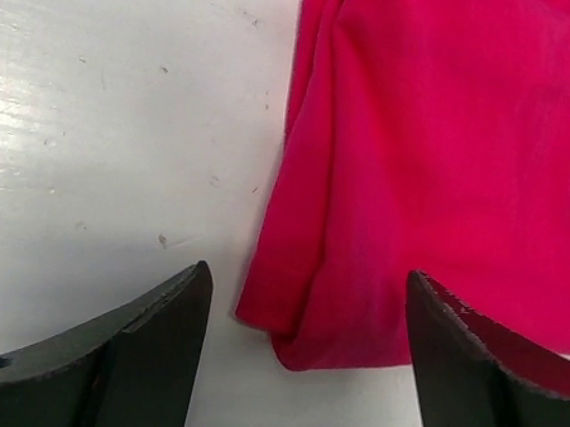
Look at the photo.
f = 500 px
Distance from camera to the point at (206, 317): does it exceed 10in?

No.

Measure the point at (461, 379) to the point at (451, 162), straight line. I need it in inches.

4.2

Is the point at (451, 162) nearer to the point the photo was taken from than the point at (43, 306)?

No.

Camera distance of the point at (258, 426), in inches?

6.5

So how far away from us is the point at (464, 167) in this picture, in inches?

7.0

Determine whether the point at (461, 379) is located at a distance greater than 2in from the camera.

Yes.

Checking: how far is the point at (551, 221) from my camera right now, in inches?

8.4

